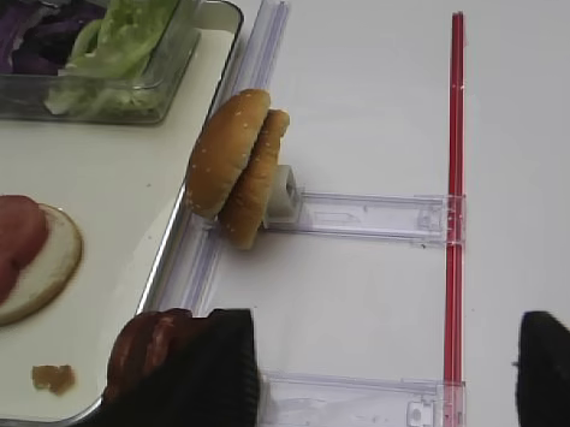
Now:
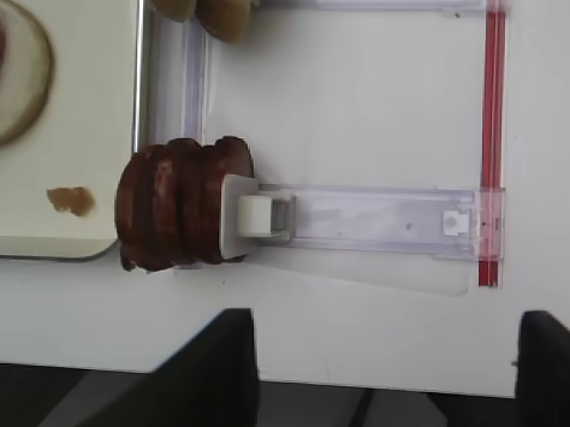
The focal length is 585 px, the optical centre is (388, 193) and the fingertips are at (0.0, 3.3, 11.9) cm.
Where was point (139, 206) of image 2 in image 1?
[134, 348]
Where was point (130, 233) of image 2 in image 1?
[119, 372]
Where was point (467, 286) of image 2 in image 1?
out of view
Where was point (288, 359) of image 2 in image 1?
out of view
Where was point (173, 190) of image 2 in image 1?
[169, 339]
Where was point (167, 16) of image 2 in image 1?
[198, 211]
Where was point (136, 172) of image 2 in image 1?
[139, 325]
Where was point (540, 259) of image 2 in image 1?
out of view
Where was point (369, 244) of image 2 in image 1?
out of view
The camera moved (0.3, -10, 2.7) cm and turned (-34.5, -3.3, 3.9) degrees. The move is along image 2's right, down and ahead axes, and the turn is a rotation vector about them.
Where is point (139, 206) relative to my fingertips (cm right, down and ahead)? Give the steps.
Match in image 1: (134, 348)
Lens distortion: small
With the camera's turn undone = (134, 348) rotated by (34.5, 3.3, -3.9) degrees = (168, 1)
Disparity in y = 1 - 206 = -205 px
Pixels from centre = 1 - 193 = -192 px
Depth = (focal length × move down - pixels from centre × move ahead) / disparity = (585 × (-10) - (-192) × 2.7) / (-205) = (-5850 - (-518.4)) / (-205) = -5331.6 / (-205) = 26.0 cm
Right of the camera ≈ -10.9 cm
Down from the camera ≈ 0.6 cm
From the fingertips = (right, down, depth) - fingertips = (-10.9, 0.6, 26.0) - (0.0, 3.3, 11.9) = (-10.9, -2.7, 14.1) cm
Between the fingers? no
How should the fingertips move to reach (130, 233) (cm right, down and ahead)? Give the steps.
Match in image 1: (119, 372)
Lens distortion: small
With the camera's turn undone = (119, 372) rotated by (34.5, 3.3, -3.9) degrees = (161, 26)
Disparity in y = 26 - 233 = -207 px
Pixels from centre = 26 - 193 = -167 px
Depth = (focal length × move down - pixels from centre × move ahead) / disparity = (585 × (-10) - (-167) × 2.7) / (-207) = (-5850 - (-450.9)) / (-207) = -5399.1 / (-207) = 26.1 cm
Right of the camera = (x - centre x) × depth / focal length = (130 - 388) × 26.1 / 585 = -11.5 cm
Down from the camera = (y - centre y) × depth / focal length = (233 - 193) × 26.1 / 585 = 1.8 cm
From the fingertips = (right, down, depth) - fingertips = (-11.5, 1.8, 26.1) - (0.0, 3.3, 11.9) = (-11.5, -1.5, 14.2) cm
Between the fingers? no
